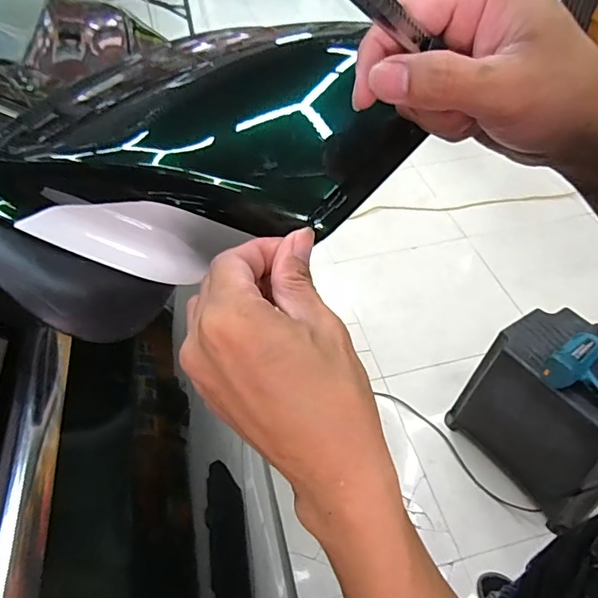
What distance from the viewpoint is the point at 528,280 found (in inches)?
69.86

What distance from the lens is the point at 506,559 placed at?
1.127m

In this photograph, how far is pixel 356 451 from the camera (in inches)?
7.06

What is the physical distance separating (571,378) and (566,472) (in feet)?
0.880

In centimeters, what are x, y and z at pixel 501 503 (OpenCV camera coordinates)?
(54.7, 55.7, 121.9)

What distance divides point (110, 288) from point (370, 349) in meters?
1.436

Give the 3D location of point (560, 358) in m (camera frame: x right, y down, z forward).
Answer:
(0.574, 0.134, 1.012)

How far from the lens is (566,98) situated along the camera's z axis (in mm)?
199

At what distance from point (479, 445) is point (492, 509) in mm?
177

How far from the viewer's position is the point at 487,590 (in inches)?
42.36

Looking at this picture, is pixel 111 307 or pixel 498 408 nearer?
pixel 111 307

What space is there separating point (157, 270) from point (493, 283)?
5.624 ft

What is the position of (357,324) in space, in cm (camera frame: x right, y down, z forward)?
(21.2, 10.0, 171.6)

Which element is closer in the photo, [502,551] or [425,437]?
[502,551]

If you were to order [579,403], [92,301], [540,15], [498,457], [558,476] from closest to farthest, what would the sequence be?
[540,15]
[92,301]
[579,403]
[558,476]
[498,457]

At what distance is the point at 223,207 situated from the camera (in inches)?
9.26

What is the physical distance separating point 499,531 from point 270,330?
4.194 ft

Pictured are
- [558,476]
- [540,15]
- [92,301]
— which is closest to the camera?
[540,15]

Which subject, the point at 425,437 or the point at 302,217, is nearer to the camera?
the point at 302,217

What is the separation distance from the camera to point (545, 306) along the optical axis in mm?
1775

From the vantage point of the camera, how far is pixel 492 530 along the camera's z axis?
3.861 feet

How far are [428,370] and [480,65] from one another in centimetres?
146.9

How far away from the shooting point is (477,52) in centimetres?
20.8
